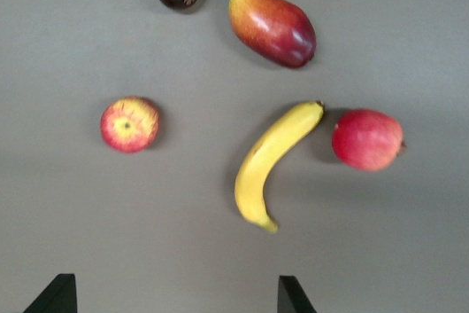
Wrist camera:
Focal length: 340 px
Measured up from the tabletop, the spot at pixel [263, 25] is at 52 mm.
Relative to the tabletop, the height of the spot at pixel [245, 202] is 33 mm.
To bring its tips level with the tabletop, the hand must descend 333 mm.
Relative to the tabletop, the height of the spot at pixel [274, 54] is 42 mm.
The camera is 476 mm above the tabletop.
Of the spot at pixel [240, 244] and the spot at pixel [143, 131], the spot at pixel [240, 244] is lower.
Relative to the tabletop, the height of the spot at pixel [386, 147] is 69 mm.
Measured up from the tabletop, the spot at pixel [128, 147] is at 61 mm.
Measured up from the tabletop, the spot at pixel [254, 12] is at 50 mm.
